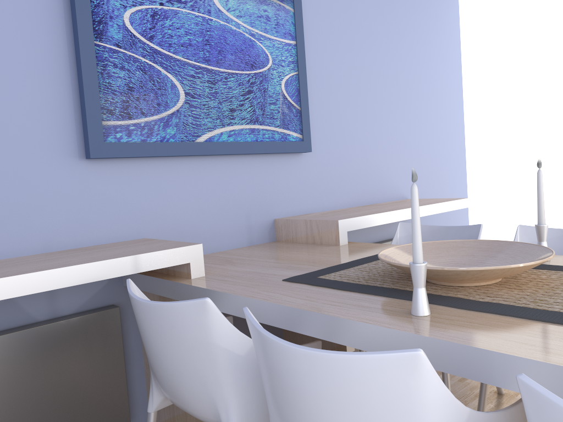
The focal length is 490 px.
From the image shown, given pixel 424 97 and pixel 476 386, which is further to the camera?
pixel 424 97

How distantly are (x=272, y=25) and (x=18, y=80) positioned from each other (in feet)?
4.24

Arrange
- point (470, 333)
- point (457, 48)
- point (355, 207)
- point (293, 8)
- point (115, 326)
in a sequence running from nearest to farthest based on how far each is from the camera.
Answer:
point (470, 333) → point (115, 326) → point (293, 8) → point (355, 207) → point (457, 48)

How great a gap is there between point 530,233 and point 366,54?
1.69m

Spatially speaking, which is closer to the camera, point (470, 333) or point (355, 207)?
point (470, 333)

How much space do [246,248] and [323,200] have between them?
2.24 feet

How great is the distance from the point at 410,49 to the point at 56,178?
8.72 feet

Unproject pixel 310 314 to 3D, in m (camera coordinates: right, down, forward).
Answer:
(0.08, 0.26, 1.25)

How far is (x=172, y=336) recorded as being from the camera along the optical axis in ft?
4.04

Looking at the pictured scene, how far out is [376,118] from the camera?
3270 millimetres

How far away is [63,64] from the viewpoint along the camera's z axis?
1919 millimetres

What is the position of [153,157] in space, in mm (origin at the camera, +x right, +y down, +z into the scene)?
(-573, -239, 2177)

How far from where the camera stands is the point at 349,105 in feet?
10.1

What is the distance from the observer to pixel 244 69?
244 cm

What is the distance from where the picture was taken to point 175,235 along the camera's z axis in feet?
7.40

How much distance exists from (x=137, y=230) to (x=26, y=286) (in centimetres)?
74

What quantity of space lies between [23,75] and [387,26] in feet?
7.90

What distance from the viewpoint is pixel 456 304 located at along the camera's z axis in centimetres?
120

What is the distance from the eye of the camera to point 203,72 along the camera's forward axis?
2.27m

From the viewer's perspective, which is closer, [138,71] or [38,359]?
[38,359]

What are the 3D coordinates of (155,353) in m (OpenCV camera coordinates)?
(-0.34, 0.38, 1.31)

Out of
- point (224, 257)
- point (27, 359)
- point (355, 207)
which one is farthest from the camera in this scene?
point (355, 207)

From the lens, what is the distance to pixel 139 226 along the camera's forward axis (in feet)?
7.00
